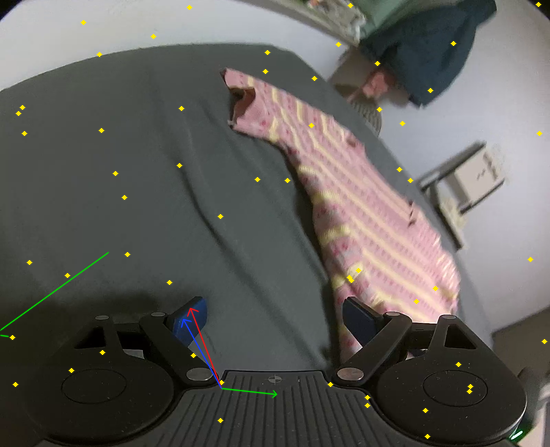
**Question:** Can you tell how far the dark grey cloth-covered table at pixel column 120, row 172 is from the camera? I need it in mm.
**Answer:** 174

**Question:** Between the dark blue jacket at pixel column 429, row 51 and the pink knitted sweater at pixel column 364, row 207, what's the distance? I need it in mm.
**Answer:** 1439

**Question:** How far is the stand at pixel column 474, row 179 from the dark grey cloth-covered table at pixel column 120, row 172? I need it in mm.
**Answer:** 2359

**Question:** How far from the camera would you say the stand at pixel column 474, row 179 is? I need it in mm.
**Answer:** 1631

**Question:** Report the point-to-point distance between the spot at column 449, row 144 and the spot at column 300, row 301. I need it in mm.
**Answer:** 2128

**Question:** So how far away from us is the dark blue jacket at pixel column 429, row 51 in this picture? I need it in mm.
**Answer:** 1009

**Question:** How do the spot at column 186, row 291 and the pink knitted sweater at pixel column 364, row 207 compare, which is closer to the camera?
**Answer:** spot at column 186, row 291

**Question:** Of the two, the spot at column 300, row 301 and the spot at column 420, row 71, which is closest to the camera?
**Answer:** spot at column 300, row 301

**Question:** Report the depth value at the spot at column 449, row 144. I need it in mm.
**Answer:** 1633

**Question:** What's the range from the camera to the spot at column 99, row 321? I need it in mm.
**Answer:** 75

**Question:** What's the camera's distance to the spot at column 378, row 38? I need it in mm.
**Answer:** 1080

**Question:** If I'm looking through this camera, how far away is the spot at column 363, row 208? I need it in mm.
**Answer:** 391

